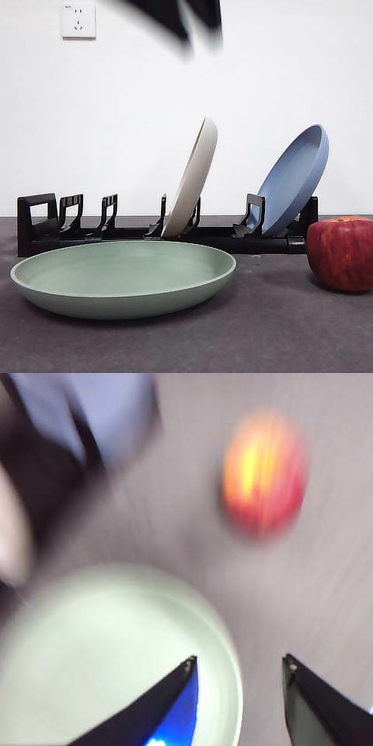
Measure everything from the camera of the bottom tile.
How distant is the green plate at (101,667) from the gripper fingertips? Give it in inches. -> roughly 9.2 in
